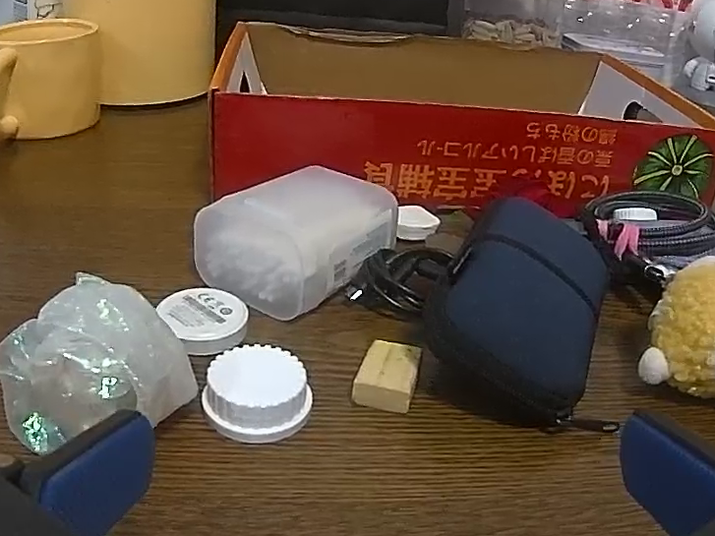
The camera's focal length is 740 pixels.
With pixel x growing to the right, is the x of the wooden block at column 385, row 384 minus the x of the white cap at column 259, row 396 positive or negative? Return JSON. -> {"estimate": "positive"}
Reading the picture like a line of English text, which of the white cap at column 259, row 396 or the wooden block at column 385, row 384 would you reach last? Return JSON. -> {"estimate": "the wooden block"}
